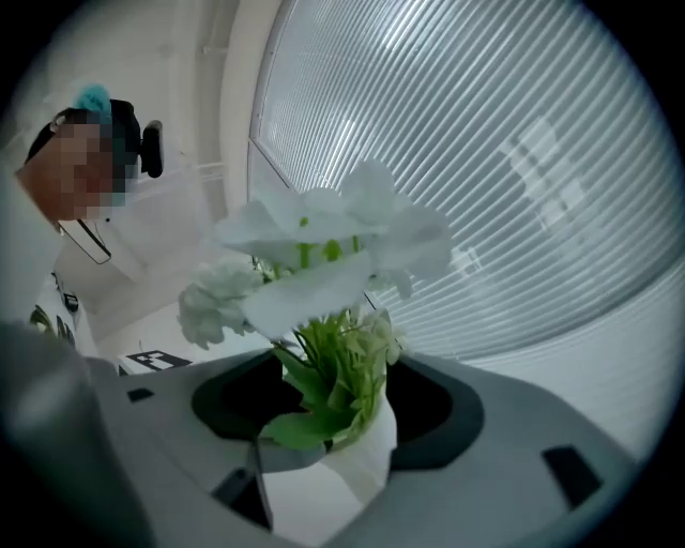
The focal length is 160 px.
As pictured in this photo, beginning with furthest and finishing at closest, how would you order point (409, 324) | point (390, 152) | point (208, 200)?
point (208, 200)
point (409, 324)
point (390, 152)

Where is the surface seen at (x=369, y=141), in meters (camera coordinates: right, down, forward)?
(0.074, -0.333, 0.344)

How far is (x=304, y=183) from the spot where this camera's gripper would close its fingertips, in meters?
0.663

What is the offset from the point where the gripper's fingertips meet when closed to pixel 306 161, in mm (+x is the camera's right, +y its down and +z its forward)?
(-123, -478, 435)

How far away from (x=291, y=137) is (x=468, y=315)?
871mm

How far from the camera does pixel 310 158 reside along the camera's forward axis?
521 mm

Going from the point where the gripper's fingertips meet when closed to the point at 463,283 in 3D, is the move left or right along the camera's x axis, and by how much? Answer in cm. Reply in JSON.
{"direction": "right", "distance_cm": 29.0}

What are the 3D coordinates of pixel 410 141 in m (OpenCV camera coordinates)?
(0.151, -0.283, 0.279)

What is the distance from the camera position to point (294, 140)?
53.8 centimetres

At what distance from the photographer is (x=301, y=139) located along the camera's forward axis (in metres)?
0.510

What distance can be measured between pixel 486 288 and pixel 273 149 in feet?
3.311

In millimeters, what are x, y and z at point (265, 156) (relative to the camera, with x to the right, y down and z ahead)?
(-415, -641, 739)

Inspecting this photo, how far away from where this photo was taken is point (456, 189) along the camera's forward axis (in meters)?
0.260

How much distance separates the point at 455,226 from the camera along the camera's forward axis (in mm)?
292

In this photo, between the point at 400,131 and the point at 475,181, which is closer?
the point at 475,181

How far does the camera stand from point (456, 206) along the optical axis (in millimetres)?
274

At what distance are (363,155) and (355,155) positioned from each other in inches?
1.04

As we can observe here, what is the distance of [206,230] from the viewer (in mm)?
2156

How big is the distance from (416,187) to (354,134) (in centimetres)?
23.3

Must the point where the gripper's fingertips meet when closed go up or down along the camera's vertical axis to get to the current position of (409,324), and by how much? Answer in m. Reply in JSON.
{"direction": "down", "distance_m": 0.118}

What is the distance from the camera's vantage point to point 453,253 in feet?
1.040

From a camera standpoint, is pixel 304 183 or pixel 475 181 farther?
pixel 304 183

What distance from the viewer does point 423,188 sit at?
1.016 ft

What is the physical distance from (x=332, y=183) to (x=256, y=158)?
0.742m

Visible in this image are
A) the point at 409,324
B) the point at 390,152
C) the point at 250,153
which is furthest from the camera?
the point at 250,153

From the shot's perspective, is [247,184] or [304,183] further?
[247,184]

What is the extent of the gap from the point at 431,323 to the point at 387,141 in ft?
1.624
